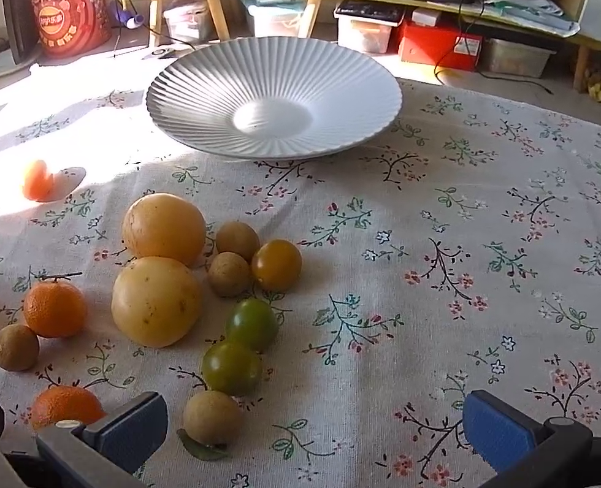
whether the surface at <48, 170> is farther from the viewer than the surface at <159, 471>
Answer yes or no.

Yes

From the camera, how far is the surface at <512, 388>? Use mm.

216 mm

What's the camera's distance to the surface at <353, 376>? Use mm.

217 mm

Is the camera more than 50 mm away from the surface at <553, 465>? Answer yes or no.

Yes

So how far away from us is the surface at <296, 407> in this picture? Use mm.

208 mm

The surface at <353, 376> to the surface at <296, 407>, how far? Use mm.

32 mm

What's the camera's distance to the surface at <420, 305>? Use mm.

249 mm

